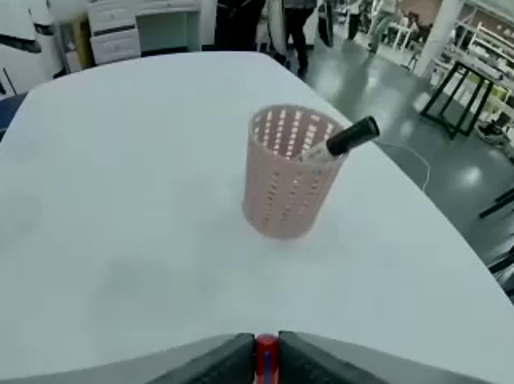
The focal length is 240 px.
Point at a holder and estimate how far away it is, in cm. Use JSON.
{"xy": [289, 173], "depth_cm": 19.2}
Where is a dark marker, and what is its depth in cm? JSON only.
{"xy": [351, 135], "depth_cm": 17.6}
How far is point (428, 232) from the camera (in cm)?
29.1
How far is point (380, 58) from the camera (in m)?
3.71
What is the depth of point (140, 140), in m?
0.33
